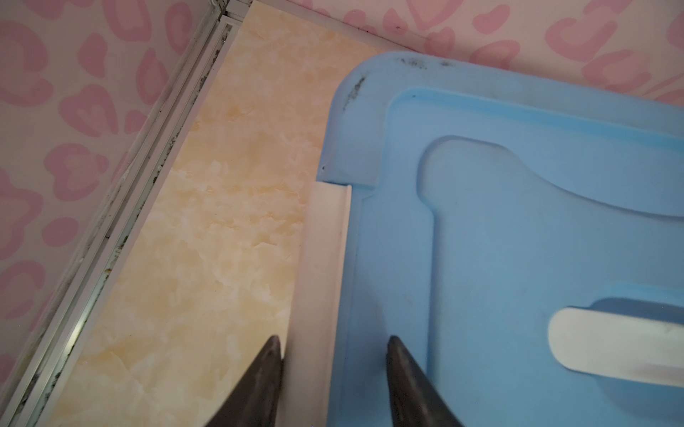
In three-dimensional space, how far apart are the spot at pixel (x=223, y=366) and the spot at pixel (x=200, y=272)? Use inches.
3.7
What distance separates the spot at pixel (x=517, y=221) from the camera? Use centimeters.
11.1
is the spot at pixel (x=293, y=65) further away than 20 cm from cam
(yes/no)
Yes.
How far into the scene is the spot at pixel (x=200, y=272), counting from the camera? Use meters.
0.262
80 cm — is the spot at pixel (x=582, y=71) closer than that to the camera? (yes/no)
Yes.
